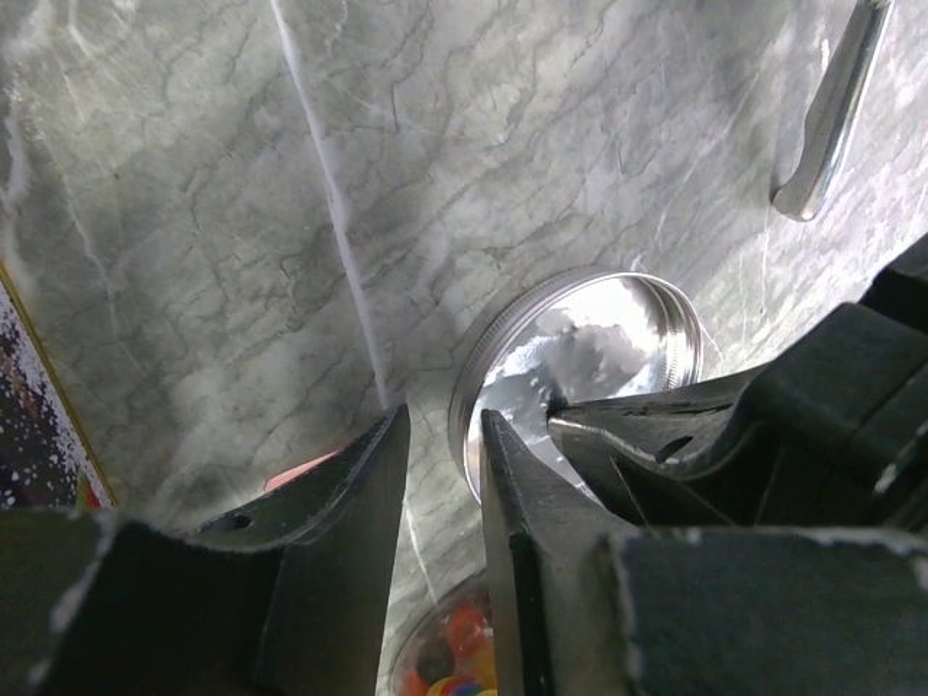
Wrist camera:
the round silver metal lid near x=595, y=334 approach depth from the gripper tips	3.2 cm
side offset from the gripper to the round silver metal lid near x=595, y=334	right by 4.5 cm
